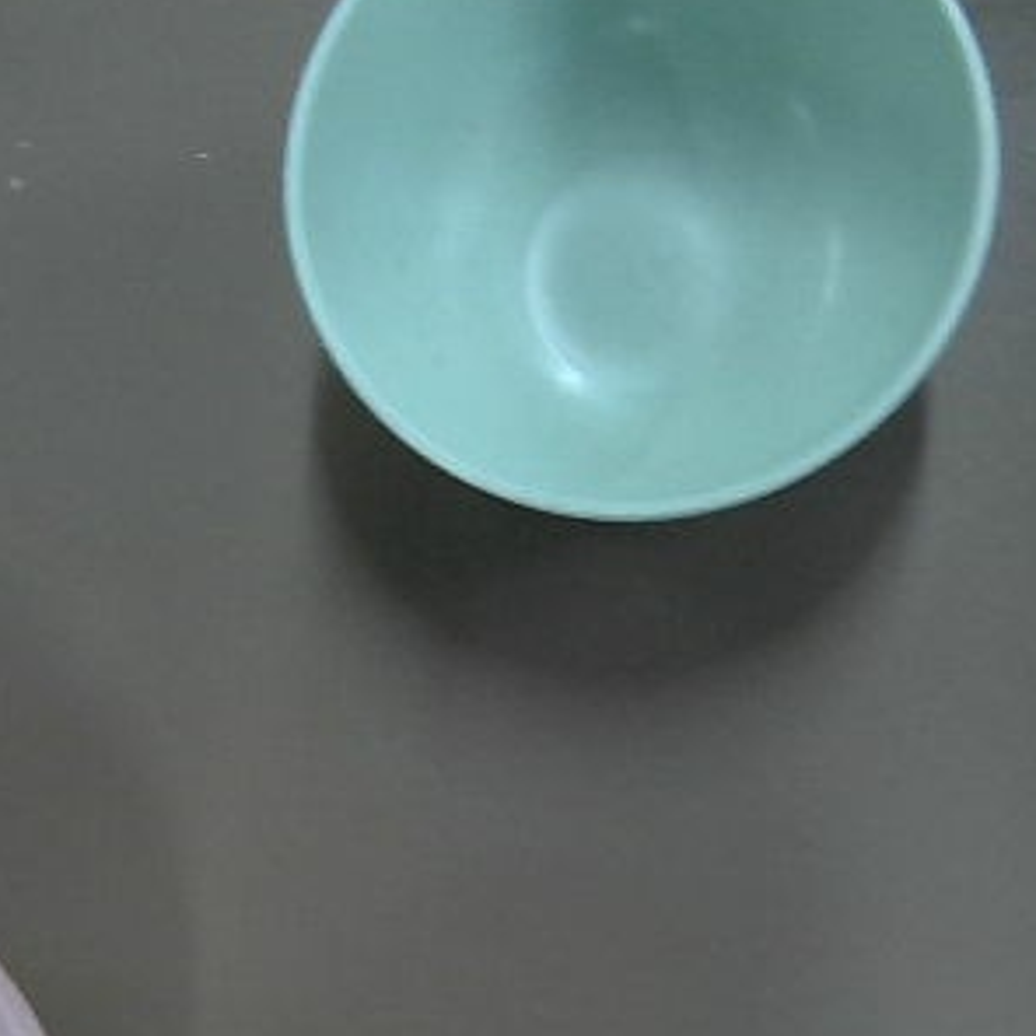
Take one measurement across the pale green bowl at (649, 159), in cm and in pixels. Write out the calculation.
Actual size ~ 13.4 cm
Opposite edges: (288, 206), (992, 206)
Size in the image = 992 - 288 = 704 px
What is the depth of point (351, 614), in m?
0.365
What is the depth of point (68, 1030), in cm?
36.4
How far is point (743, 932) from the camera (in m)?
0.348
